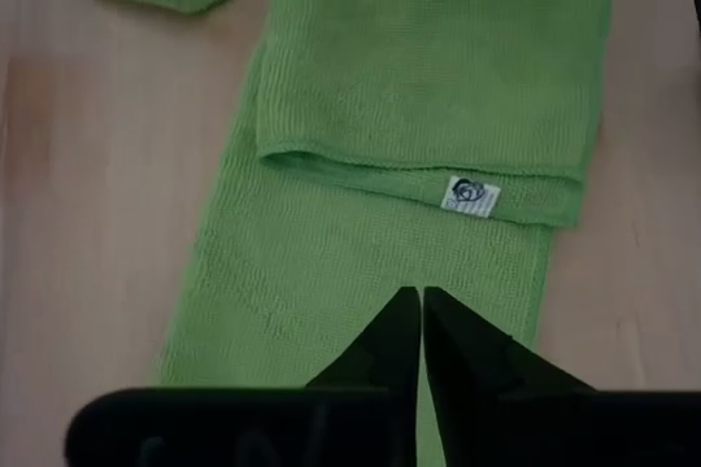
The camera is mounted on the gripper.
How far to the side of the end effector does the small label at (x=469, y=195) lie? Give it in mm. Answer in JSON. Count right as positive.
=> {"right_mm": 25}
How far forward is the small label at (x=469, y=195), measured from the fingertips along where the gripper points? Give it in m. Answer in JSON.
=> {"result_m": 0.083}
